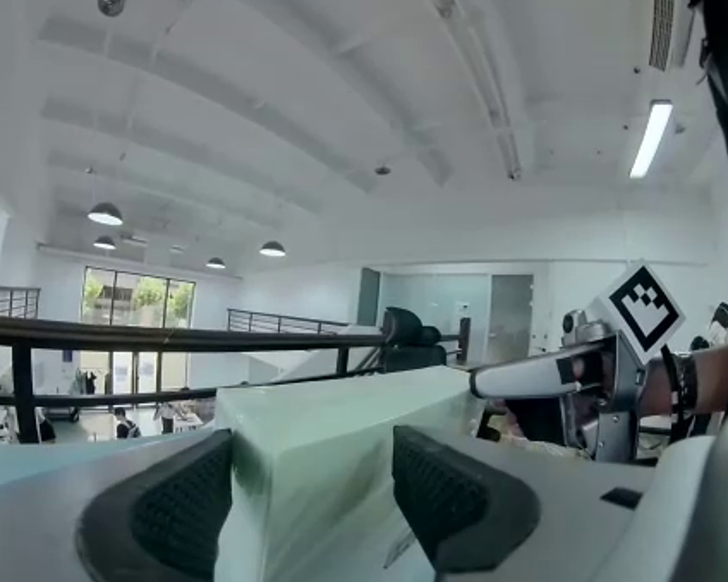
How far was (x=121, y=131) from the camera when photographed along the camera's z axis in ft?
8.40

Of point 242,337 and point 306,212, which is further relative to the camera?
point 306,212

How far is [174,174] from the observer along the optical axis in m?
4.10

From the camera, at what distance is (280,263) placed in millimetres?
6898

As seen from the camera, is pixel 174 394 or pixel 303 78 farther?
pixel 303 78

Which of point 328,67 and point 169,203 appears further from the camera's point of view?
point 169,203

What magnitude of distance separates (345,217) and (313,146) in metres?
2.13

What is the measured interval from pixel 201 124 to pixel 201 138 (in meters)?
0.38

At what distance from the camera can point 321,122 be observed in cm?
342.4

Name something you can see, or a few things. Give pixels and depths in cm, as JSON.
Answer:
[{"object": "white ceiling", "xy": [285, 78], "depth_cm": 253.6}]

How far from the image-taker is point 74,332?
0.45m

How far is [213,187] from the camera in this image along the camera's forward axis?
4.82m

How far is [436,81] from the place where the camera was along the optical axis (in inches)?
97.55

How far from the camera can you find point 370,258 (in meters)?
5.41

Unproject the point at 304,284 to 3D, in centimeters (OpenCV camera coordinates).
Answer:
(-153.0, -18.9, 659.5)

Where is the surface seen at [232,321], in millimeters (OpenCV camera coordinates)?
(-4051, 948, 7296)

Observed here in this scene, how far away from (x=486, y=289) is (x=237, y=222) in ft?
21.12

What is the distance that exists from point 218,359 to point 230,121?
6881 mm
